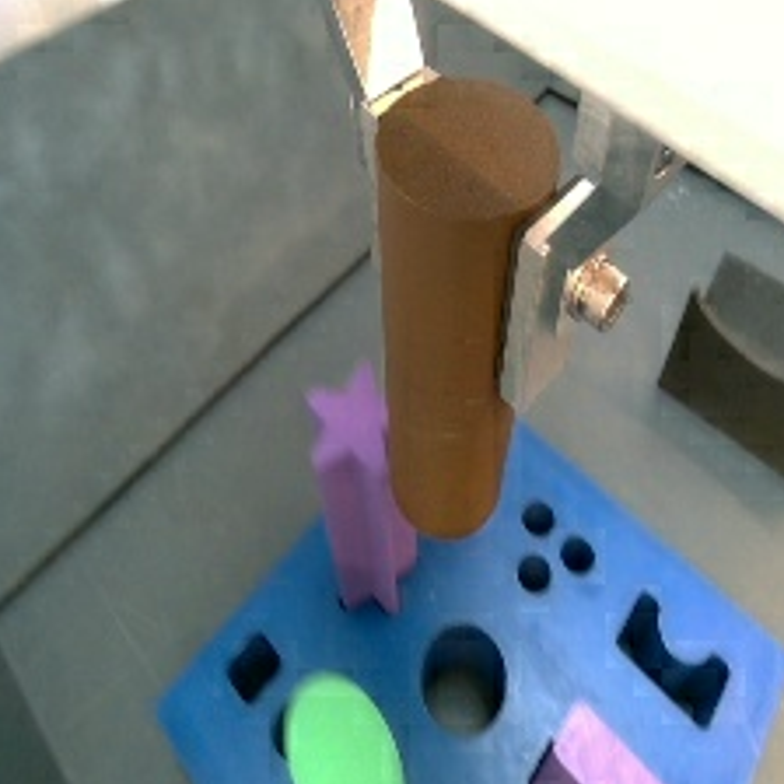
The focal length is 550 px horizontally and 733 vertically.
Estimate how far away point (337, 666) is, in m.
0.274
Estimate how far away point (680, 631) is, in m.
0.282
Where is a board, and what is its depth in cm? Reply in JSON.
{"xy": [743, 656], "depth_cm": 27.6}
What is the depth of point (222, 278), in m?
0.417
